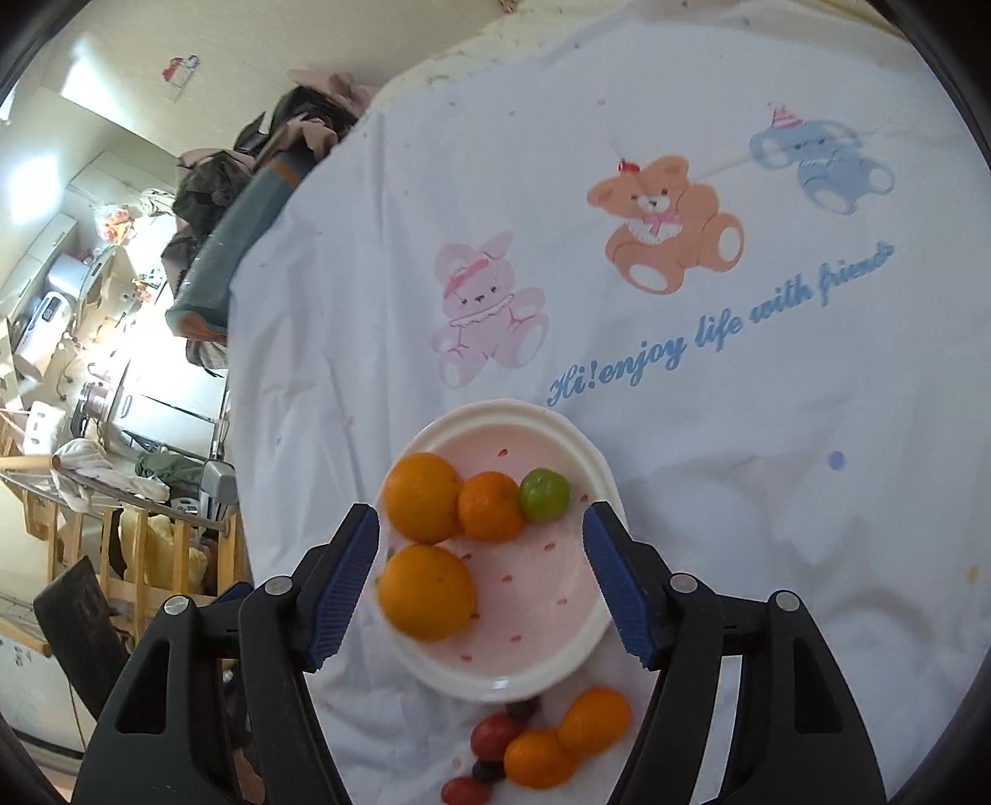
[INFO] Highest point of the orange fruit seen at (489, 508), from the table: 1.3 in
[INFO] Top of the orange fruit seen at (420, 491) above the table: 1.9 in
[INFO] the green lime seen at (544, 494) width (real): 1.2 in
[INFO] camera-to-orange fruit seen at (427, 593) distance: 8.1 in
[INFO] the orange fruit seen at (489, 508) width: 1.5 in
